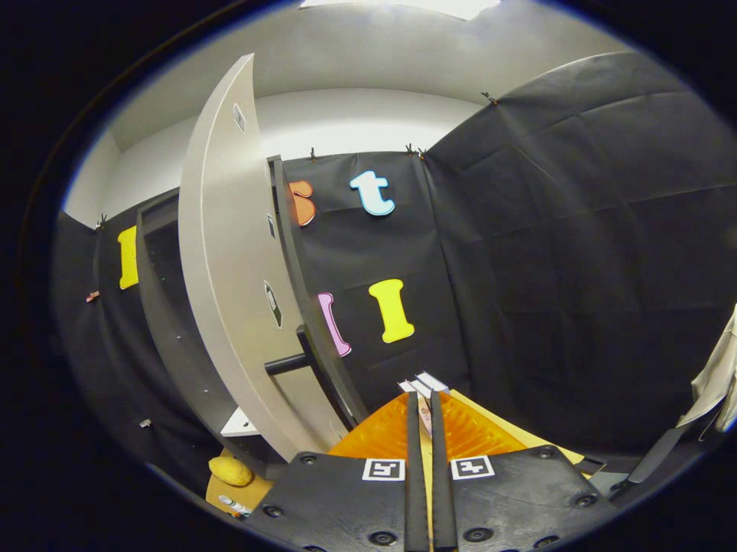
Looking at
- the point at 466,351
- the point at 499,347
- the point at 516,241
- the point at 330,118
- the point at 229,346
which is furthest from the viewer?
the point at 330,118

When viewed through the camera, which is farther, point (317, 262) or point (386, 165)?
point (386, 165)

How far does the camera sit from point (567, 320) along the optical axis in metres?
0.532

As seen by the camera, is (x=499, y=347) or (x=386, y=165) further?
(x=386, y=165)

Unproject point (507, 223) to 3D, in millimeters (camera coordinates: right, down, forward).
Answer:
(448, -202, 694)

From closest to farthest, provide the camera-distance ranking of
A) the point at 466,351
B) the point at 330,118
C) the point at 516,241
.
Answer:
the point at 516,241, the point at 466,351, the point at 330,118

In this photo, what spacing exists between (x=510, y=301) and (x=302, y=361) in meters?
0.804

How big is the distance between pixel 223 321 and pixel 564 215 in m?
0.751

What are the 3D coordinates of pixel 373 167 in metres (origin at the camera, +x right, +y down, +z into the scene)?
(0.002, -0.566, 1.038)

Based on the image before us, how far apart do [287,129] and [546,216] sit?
135.0cm

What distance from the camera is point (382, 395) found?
87.4 cm

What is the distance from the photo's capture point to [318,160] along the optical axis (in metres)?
1.002

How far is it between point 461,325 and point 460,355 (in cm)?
15.2

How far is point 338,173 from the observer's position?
0.999 m

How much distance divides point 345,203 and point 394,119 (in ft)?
2.769

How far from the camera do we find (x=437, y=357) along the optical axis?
93.3 cm

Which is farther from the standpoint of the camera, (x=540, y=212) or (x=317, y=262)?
(x=317, y=262)

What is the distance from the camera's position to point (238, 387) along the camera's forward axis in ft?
0.304

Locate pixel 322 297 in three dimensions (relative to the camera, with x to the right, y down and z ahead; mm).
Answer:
(-172, 86, 889)

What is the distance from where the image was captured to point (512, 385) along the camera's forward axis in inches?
29.44

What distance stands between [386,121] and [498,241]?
1.111 meters

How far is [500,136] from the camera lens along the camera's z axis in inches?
24.68

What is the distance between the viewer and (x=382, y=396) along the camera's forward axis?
2.866 ft
